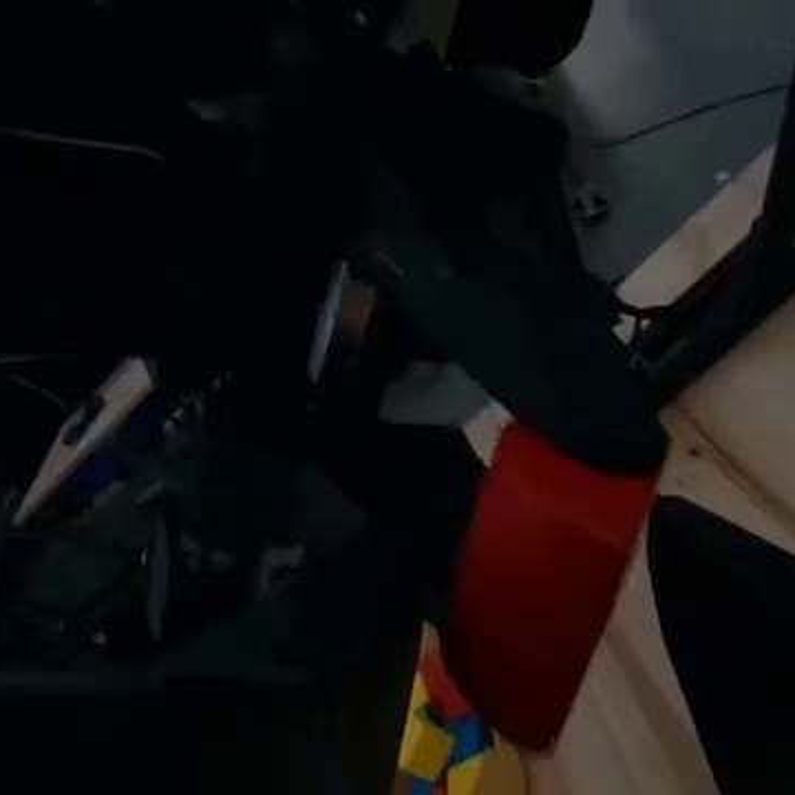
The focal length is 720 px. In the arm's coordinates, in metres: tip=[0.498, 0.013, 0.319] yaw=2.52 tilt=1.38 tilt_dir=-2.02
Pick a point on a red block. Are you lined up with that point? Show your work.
Red block: pixel (537, 577)
Going straight down, the gripper lands: right of the picture
Offset right in the picture ≈ 0.009 m (measured parallel to the ground, though from here the point appears left of the landing spot)
Offset up in the picture ≈ -0.026 m
Picture right, in the arm's axes = (cos(yaw), sin(yaw)) = (cos(2.52), sin(2.52)) = (-0.813, 0.582)
Picture up, in the arm's axes = (-sin(yaw), cos(yaw)) = (-0.582, -0.813)
Move = offset right × picture right + offset up × picture up = 0.009 × (-0.813, 0.582) + (-0.026) × (-0.582, -0.813) = (0.008, 0.026) m
New position = tip + move = (0.498, 0.013) + (0.008, 0.026) = (0.506, 0.039) m
Length of the move = √(0.008² + 0.026²) = 0.027 m
Lined up (within 0.02 m)? 0.027 ≥ 0.02, so no
